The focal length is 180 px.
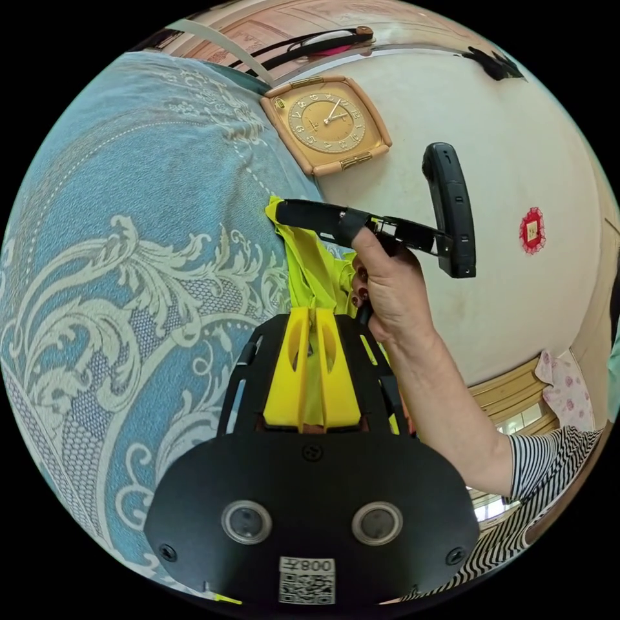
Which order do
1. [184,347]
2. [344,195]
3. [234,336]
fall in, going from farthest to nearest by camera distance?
[344,195] → [234,336] → [184,347]

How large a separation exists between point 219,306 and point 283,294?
0.094m

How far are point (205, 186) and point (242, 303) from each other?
123 mm

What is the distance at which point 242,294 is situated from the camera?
0.149 m

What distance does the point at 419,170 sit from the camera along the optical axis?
1.672 ft

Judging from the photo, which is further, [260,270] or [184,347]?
[260,270]

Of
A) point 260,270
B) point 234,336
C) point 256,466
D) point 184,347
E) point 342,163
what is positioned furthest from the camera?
point 342,163

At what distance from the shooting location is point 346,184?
60.8cm

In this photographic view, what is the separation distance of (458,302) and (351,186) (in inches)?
31.90

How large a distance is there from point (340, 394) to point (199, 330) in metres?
0.094

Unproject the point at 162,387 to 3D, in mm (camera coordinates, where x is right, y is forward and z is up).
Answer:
(-80, 73, -38)

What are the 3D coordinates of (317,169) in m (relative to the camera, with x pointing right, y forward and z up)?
(0.020, 0.479, 0.478)

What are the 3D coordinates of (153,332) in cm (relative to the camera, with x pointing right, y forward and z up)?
(-8.6, 7.6, -0.9)

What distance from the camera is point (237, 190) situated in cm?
17.4

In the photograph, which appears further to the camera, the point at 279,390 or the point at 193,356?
the point at 193,356

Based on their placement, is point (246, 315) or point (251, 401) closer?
point (251, 401)

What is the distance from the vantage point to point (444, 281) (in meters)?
0.750

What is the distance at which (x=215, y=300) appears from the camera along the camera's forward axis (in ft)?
0.398

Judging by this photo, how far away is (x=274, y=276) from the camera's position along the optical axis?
0.199 metres

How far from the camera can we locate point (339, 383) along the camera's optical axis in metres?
0.074

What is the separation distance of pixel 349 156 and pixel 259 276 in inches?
24.21

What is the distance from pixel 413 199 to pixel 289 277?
71.0cm

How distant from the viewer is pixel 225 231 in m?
0.145
